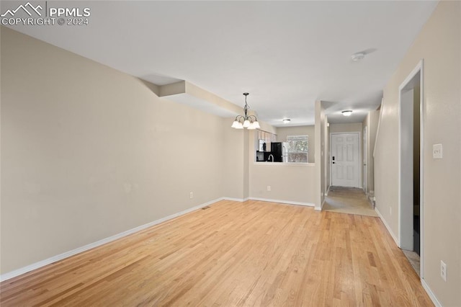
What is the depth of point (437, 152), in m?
1.667
